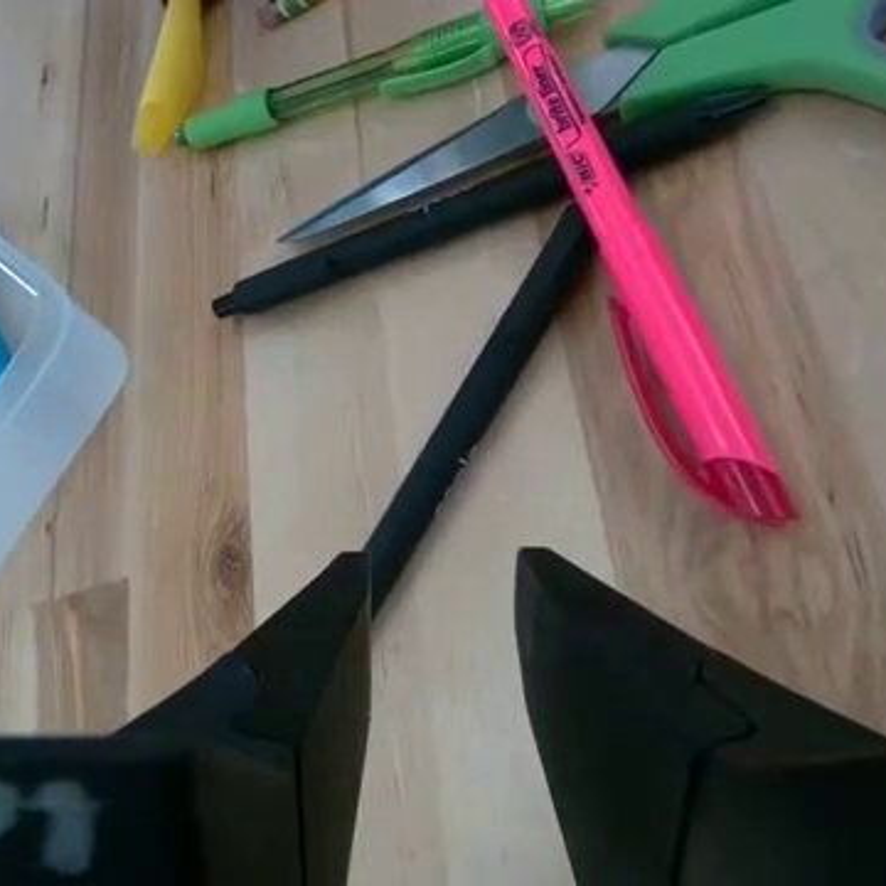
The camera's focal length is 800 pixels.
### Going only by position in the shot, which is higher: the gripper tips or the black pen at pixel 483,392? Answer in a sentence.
In the shot, the black pen at pixel 483,392 appears higher than the gripper tips.

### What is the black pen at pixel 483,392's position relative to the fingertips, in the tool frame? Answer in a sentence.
Travel 13 millimeters right, 8 millimeters up and 71 millimeters forward.

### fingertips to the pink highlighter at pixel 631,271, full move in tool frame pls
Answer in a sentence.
In the end effector's own frame, reaching the pink highlighter at pixel 631,271 takes a move of 39 millimeters right, 35 millimeters up and 62 millimeters forward.

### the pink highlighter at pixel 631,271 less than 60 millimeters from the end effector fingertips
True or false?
False.

